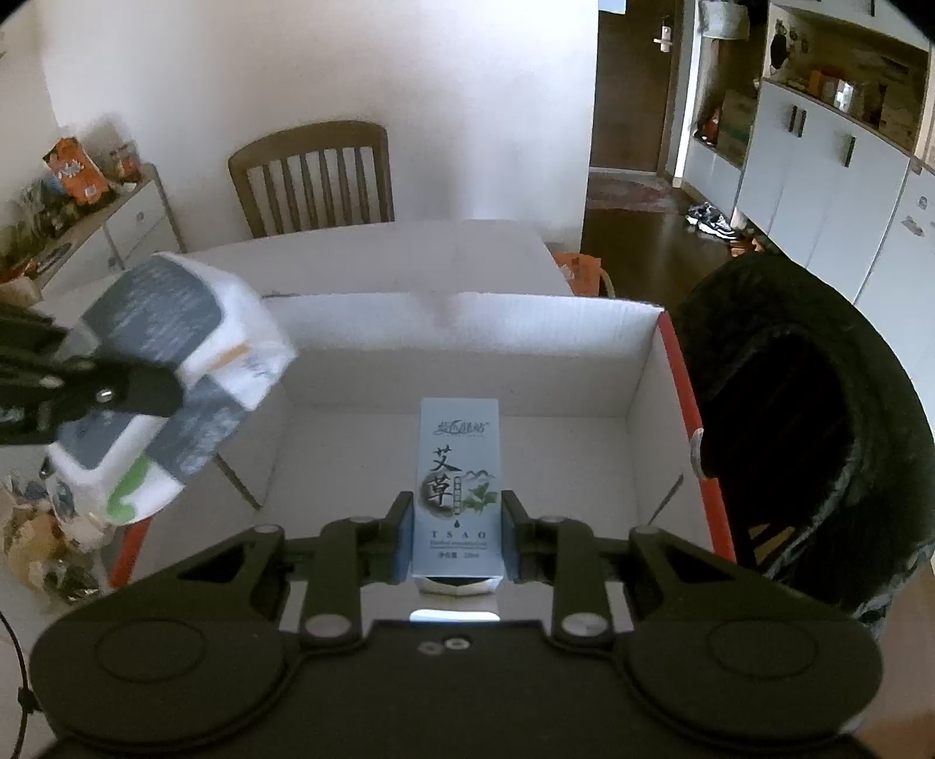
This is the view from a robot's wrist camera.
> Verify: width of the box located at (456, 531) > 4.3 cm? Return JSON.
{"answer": false}
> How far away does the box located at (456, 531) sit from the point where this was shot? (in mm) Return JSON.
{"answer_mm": 127}
